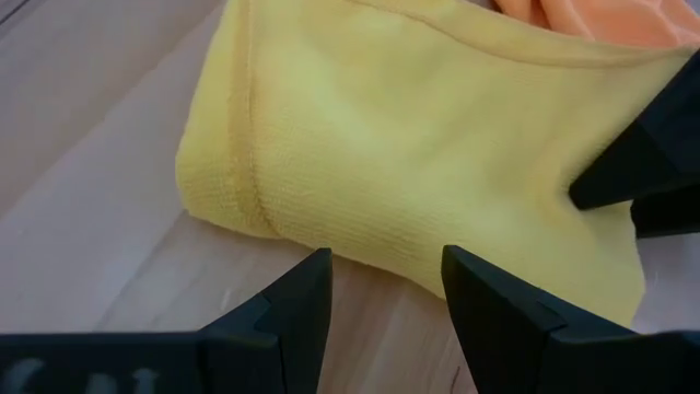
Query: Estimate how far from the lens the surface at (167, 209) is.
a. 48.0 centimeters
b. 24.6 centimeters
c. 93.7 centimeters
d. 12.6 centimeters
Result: d
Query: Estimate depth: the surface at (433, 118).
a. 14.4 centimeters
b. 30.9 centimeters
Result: a
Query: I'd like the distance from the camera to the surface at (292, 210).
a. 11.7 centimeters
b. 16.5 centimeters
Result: a
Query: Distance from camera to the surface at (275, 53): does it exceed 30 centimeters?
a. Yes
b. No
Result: b
